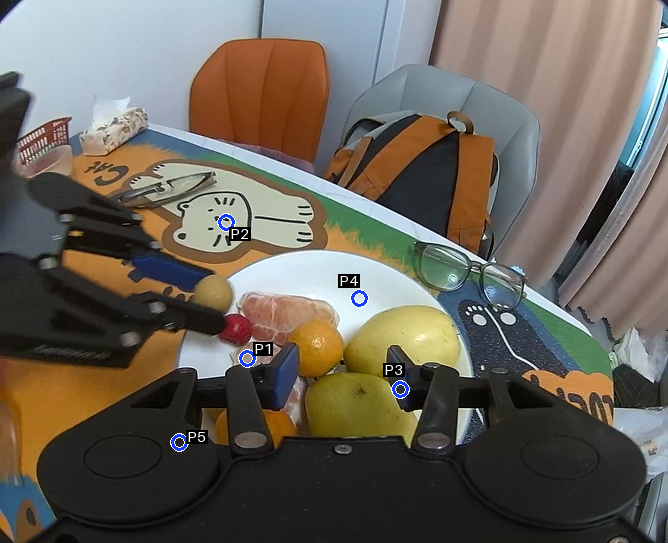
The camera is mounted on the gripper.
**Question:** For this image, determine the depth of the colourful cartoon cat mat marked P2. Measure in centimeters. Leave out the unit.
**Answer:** 34.0

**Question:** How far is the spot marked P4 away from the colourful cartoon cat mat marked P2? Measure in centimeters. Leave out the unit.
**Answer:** 18.8

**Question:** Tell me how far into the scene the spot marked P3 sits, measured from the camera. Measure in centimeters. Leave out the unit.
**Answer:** 10.6

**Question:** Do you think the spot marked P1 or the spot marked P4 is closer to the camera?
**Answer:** spot marked P1

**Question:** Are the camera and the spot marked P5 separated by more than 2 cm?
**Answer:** Yes

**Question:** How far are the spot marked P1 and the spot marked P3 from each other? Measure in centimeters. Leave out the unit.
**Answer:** 13.5

